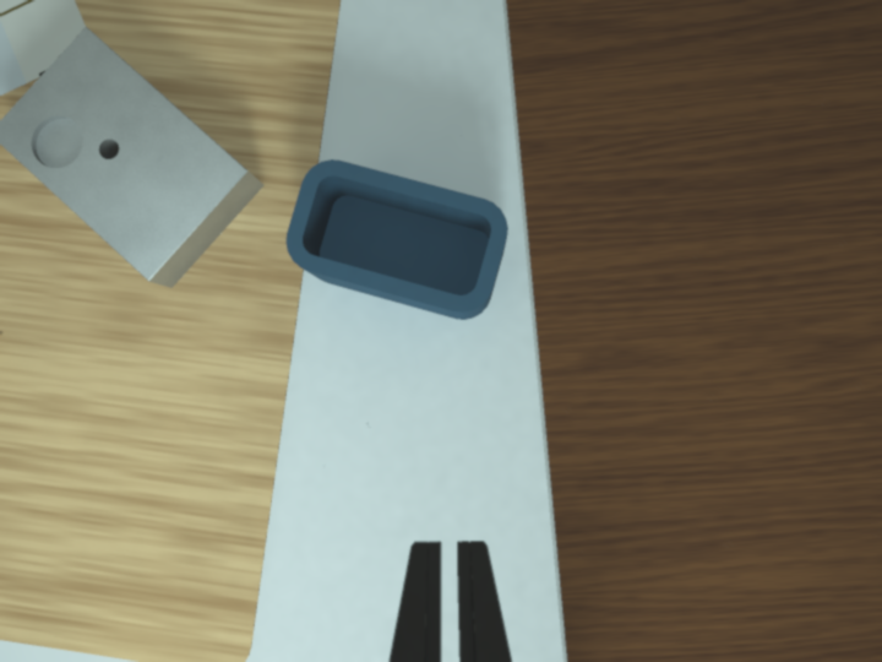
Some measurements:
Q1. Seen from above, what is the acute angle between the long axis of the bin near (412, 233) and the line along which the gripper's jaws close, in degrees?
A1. 16

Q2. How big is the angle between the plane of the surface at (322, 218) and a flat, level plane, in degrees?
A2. 89

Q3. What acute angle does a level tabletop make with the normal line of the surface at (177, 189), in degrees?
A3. 90

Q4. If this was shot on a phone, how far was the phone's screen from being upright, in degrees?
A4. 85

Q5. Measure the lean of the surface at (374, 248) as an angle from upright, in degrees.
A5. 90

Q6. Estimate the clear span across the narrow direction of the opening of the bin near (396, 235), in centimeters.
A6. 4

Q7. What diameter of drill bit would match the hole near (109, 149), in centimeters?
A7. 1

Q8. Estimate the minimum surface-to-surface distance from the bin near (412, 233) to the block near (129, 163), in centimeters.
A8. 3

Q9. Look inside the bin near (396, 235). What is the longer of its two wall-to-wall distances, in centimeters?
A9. 9

